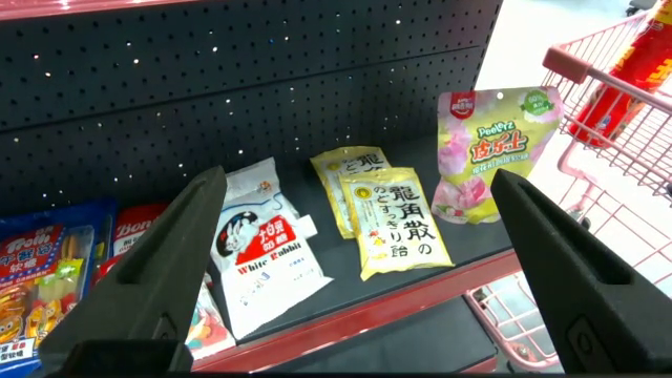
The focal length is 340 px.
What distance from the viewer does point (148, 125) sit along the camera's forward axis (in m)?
0.496

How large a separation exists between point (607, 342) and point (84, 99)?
0.554 m

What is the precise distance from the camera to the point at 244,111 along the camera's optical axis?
1.752ft

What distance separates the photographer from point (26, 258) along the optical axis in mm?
454

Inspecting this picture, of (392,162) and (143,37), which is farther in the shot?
(392,162)

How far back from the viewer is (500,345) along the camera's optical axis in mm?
797

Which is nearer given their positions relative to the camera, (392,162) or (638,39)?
(638,39)

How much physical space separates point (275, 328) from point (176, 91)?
34.6 centimetres

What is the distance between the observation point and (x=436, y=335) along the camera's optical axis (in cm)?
81.8

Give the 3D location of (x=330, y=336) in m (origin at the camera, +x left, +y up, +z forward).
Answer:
(0.005, -0.189, 0.458)

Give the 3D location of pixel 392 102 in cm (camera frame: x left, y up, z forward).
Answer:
(-10.5, 16.5, 62.0)

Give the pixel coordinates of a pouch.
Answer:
(494,158)

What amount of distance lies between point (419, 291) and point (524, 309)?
0.637 meters

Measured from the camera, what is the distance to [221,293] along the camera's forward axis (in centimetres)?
44.6

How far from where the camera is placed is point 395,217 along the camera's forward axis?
1.699ft

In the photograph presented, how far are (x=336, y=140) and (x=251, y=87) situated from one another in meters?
0.185

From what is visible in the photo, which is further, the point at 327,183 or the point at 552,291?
the point at 327,183

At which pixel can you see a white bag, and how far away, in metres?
(263,247), 0.463 metres

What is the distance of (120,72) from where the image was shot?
0.438m
